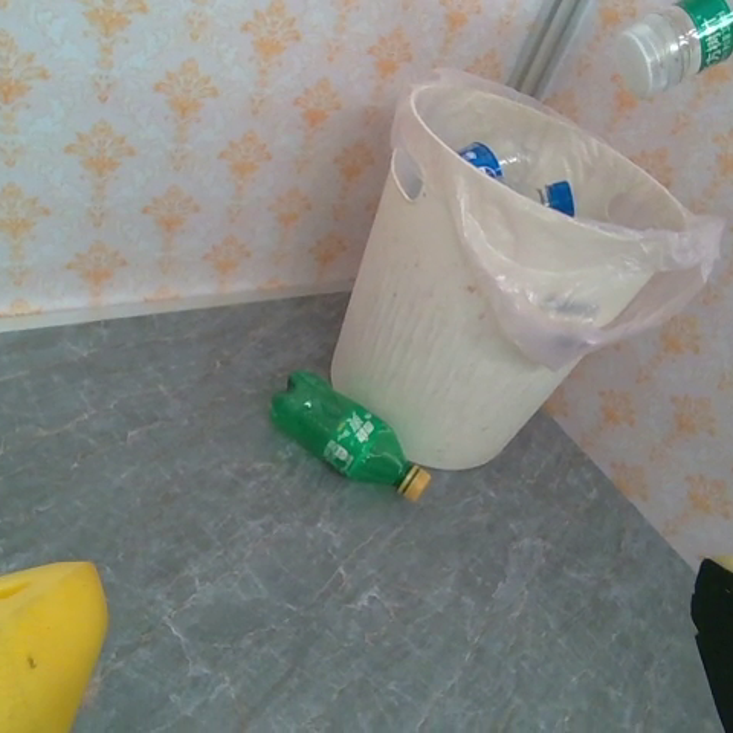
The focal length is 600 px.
gap between jaw tips and the green bottle located at (324,420) (cm)? Answer in JSON.
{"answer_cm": 44.9}
Along the gripper's pointing direction, how far is the fingertip plane from the cream-white bin located at (422,355) (cm)? Answer in JSON.
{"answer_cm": 40.8}
Do you need to move left to be aligned with the cream-white bin located at (422,355)? Answer in JSON.
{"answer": false}
